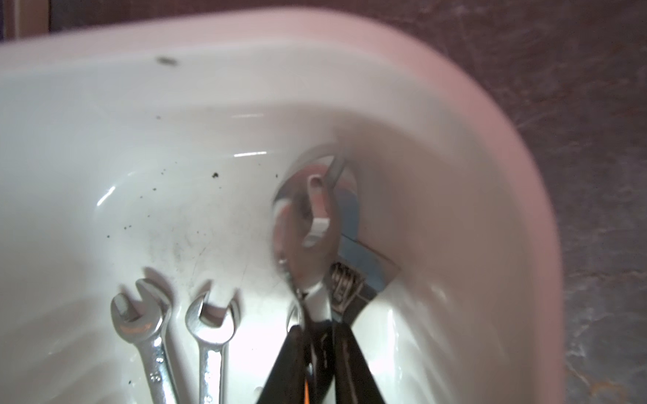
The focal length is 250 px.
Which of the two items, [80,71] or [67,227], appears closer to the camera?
[80,71]

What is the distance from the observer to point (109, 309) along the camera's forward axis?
11.4 cm

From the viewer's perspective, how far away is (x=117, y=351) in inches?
4.61

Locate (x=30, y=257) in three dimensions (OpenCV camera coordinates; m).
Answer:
(-0.109, 0.019, 0.089)

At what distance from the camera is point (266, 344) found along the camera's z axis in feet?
0.389

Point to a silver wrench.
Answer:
(312, 268)

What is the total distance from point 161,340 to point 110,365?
2.6 centimetres

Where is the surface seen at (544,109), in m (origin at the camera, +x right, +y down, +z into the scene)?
(0.094, -0.037, 0.108)

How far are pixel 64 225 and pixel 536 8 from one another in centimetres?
21.1

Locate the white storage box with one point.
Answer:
[465,97]

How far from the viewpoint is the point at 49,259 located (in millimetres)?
94

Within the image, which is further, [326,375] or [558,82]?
[558,82]

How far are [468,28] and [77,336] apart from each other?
0.207 meters

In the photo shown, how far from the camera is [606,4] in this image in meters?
0.103

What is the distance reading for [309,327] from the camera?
0.093 metres

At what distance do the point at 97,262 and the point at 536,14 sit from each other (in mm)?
216

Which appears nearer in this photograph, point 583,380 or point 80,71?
point 80,71

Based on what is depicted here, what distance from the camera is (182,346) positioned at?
0.390 feet

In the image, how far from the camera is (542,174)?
0.363 feet
